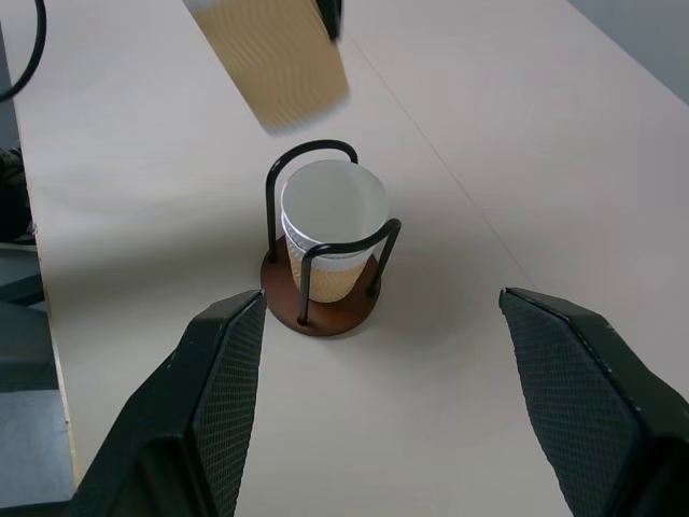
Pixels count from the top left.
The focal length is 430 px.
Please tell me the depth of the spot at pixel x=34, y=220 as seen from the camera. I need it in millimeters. 382 mm
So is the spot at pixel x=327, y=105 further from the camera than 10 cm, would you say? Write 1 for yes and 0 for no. 1
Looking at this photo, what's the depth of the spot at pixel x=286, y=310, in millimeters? 356 mm
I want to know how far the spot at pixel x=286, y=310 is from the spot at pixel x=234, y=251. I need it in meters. 0.077 m
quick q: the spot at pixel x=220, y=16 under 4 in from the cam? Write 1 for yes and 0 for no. 0
